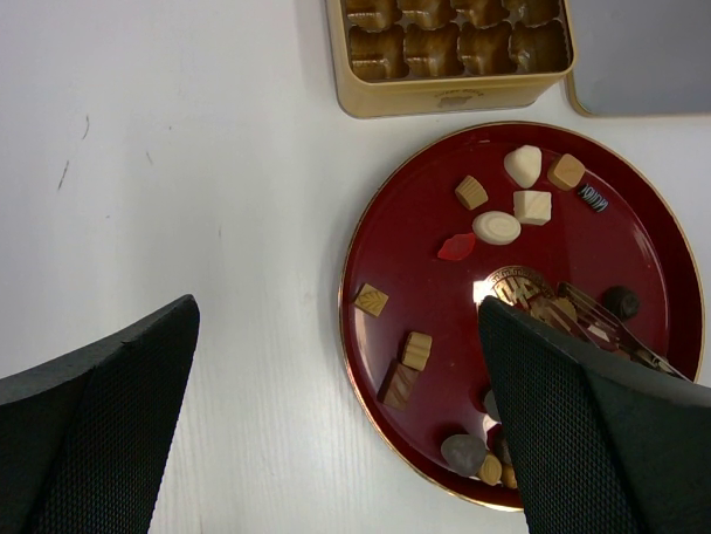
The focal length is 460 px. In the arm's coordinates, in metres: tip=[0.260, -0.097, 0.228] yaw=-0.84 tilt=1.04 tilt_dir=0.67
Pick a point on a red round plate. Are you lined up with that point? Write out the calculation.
Red round plate: pixel (632, 246)
Going straight down, the gripper lands at: (310, 321)
Gap right in the picture ~ 0.278 m
Gap up in the picture ~ 0.064 m
Picture right, in the arm's axes = (cos(yaw), sin(yaw)) = (cos(-0.84), sin(-0.84)) = (0.667, -0.745)
Picture up, in the arm's axes = (-sin(yaw), cos(yaw)) = (0.745, 0.667)
Move = gap right * picture right + gap up * picture up = 0.278 * (0.667, -0.745) + 0.064 * (0.745, 0.667) = (0.233, -0.164) m
Target = tip + move = (0.260, -0.097) + (0.233, -0.164) = (0.493, -0.261) m
Length of the move = sqrt(0.233**2 + (-0.164)**2) = 0.285 m
Lined up (within 0.02 m)? 0.285 >= 0.02, so no
